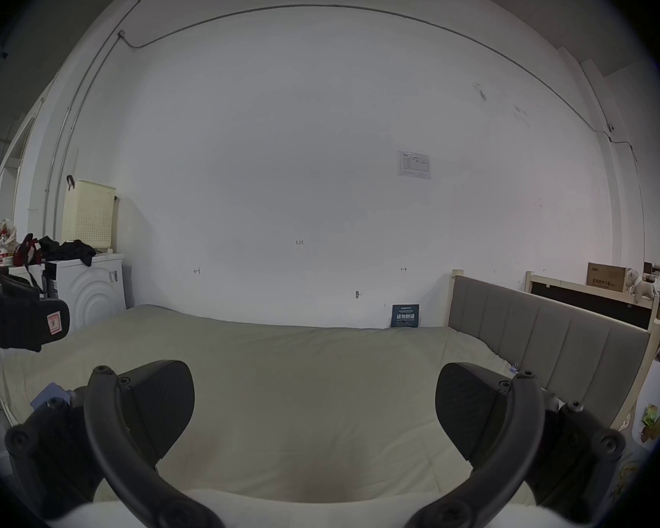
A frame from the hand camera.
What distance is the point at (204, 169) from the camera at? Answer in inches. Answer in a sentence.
The distance between the lens and the point at (204, 169) is 44.0 in.
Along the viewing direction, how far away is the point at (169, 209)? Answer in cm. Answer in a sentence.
Measured from the camera, the point at (169, 209) is 112.6 cm away.
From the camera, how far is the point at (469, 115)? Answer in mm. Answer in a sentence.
The point at (469, 115) has a depth from the camera of 1156 mm.
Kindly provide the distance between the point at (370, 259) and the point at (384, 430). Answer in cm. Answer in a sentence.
Measured point to point, the point at (370, 259) and the point at (384, 430) are 89.6 cm apart.
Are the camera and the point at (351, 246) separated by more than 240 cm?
nope
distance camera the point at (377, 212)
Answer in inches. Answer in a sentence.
The point at (377, 212) appears at a camera distance of 47.0 in.
